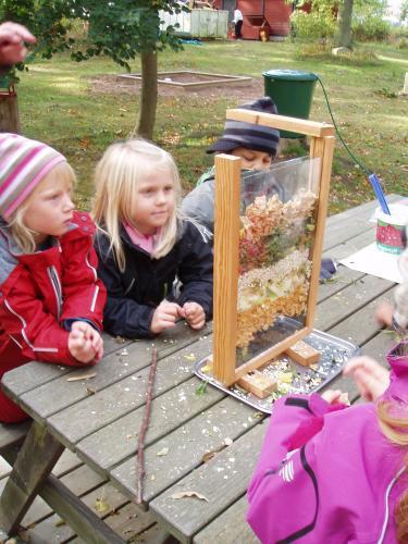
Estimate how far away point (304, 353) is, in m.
1.80
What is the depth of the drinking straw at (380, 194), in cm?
252.7
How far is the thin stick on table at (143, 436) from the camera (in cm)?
145.4
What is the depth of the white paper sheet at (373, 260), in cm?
261.7
